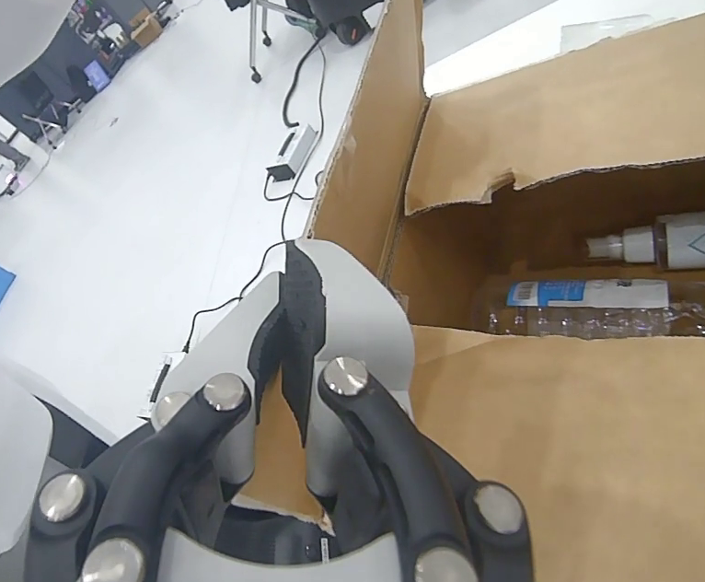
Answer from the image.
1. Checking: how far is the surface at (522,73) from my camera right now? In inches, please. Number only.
11.6
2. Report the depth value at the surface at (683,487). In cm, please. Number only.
16.1
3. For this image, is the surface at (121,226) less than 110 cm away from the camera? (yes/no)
no
